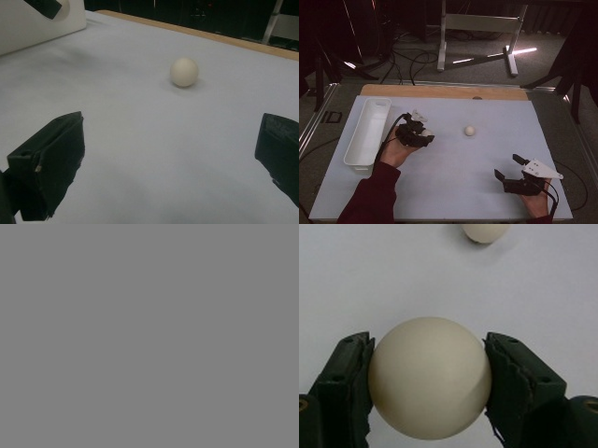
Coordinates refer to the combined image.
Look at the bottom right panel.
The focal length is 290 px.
Question: Could you estimate how much farther the point at [391, 313] is from the camera than the cream ball near [428, 378], in cm? Reply in plain English.
Answer: The depth of the point at [391, 313] minus the depth of the cream ball near [428, 378] comes out to 14.2 cm.

Question: What's the range from the camera to the point at [505, 324], in cm? Reply in plain English.
Answer: From where the picture was taken, the point at [505, 324] is about 23.4 cm away.

Question: Tell me how far into the scene the point at [493, 439] sits, measured from the camera. Give it in cm. Reply in plain English.
Answer: From the viewpoint of this photo, the point at [493, 439] is 19.3 cm away.

Question: Can you tell me which is farther away, the point at [361, 259] or the point at [482, 367]? Reply in plain English.
Answer: Comparing the point at [361, 259] with the point at [482, 367], the object at greater depth is the point at [361, 259].

